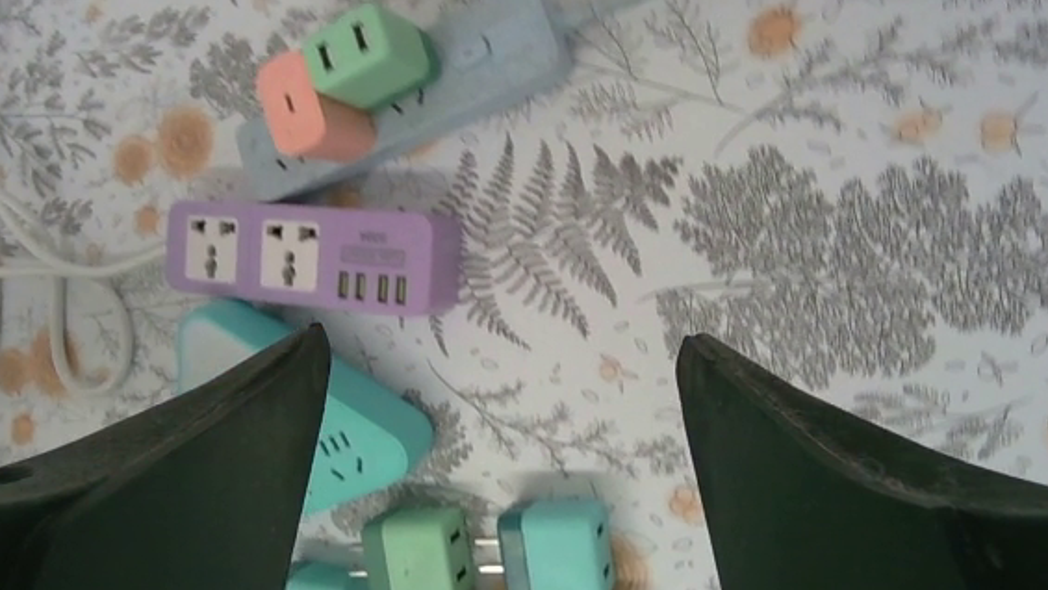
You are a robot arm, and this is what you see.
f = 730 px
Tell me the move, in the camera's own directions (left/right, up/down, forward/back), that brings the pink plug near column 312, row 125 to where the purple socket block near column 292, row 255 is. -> 0.025 m to the left; 0.055 m down; 0.056 m forward
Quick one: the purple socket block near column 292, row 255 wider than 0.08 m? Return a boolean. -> false
